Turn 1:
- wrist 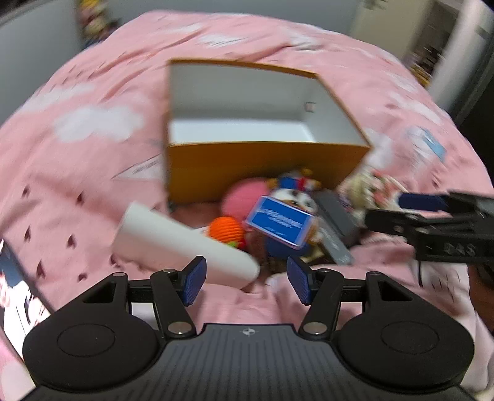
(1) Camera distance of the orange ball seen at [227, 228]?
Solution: 26.8cm
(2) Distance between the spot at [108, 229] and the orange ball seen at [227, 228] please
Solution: 14.2cm
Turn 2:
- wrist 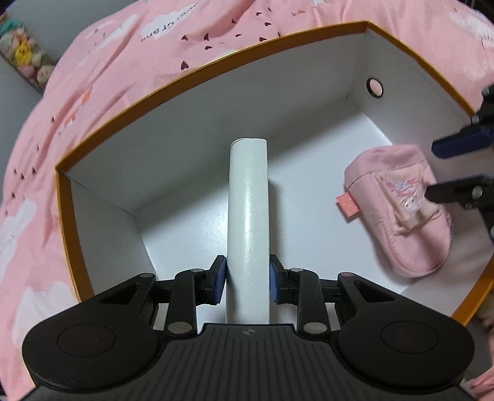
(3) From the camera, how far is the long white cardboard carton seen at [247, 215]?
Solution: 14.8cm
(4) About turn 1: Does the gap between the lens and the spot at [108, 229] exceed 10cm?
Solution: Yes
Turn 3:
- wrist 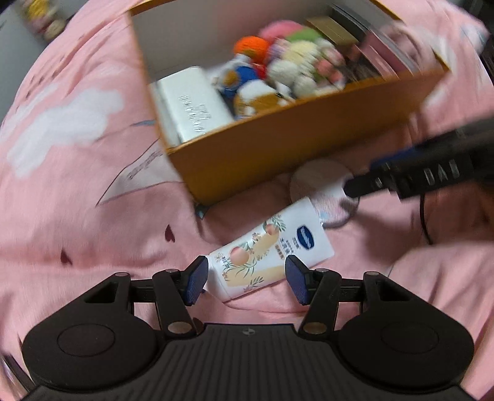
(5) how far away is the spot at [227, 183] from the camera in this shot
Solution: 19.3cm
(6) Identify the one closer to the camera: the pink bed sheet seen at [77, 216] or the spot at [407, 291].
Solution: The spot at [407, 291]
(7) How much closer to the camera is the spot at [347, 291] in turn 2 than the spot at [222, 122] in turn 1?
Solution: 35.5cm
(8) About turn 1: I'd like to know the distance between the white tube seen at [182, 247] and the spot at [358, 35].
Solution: 255.4cm
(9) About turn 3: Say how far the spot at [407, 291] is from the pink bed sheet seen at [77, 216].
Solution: 20.0cm
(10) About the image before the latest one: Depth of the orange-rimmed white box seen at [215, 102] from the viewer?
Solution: 16.0cm
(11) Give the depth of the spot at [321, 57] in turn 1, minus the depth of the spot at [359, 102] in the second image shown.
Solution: 53.3cm
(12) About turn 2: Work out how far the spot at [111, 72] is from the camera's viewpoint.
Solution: 34.3cm
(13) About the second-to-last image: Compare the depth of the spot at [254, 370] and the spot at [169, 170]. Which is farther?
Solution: The spot at [169, 170]
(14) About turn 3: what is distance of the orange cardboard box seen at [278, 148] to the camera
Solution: 17.2cm
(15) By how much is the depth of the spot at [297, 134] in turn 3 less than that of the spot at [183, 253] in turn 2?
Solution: 4.6cm
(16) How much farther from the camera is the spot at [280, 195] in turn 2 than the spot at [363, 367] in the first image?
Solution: 17.8cm
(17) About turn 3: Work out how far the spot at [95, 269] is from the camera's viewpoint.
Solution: 14.0cm
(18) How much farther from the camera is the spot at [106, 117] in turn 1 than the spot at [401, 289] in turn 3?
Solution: 22.0cm
